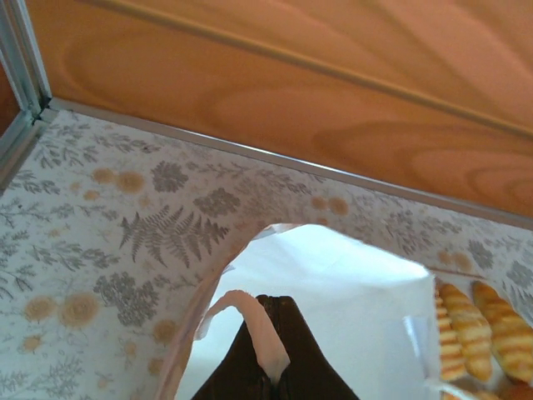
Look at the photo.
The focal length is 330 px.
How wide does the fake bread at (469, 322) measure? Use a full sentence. To fit around the fake bread at (469, 322), the fingers should spread 5.0 centimetres.
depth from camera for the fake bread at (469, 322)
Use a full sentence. In camera coordinates, the fake bread at (469, 322) has a depth of 48.1 centimetres.
